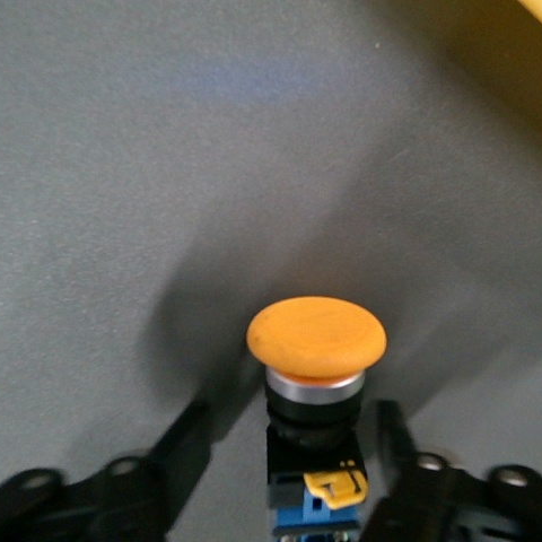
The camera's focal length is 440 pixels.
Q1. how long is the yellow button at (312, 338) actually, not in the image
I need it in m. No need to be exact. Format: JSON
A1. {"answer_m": 0.04}

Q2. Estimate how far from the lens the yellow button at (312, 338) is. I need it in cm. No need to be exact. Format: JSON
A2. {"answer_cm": 12}

